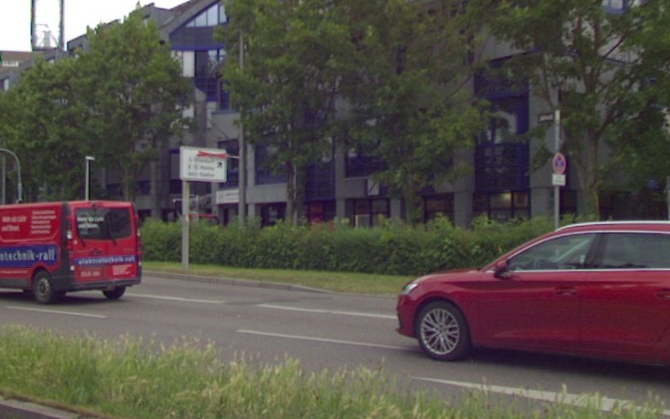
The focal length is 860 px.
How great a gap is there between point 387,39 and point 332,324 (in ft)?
63.2

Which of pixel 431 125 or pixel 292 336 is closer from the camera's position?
pixel 292 336

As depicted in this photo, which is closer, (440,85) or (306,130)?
(440,85)

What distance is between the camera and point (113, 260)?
15.1 metres

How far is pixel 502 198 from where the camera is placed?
1499 inches

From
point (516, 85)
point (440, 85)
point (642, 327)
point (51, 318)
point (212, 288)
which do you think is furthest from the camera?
point (440, 85)

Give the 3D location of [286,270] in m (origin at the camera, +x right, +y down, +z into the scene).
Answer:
(-1.63, 1.94, 28.04)

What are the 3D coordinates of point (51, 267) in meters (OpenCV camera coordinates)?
(-5.28, 1.05, 15.48)

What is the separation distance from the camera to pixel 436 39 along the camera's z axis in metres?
31.5

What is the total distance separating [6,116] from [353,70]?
38545 millimetres

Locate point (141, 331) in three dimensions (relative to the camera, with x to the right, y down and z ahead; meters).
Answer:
(-2.97, 1.81, 12.80)

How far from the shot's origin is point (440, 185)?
3716cm

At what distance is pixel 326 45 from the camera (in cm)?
3266

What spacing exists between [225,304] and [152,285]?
233 cm

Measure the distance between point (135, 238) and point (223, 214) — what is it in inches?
1387

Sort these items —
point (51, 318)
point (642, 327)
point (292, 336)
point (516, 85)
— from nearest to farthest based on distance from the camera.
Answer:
point (642, 327) → point (292, 336) → point (51, 318) → point (516, 85)

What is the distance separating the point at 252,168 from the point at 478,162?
50.1 ft

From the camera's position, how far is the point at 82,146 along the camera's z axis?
50.6 m

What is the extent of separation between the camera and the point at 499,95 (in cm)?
3580

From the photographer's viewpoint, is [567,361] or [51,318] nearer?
[567,361]

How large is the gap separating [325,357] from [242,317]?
17.0 feet

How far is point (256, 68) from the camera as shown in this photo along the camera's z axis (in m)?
39.5

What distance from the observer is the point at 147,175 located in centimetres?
5657
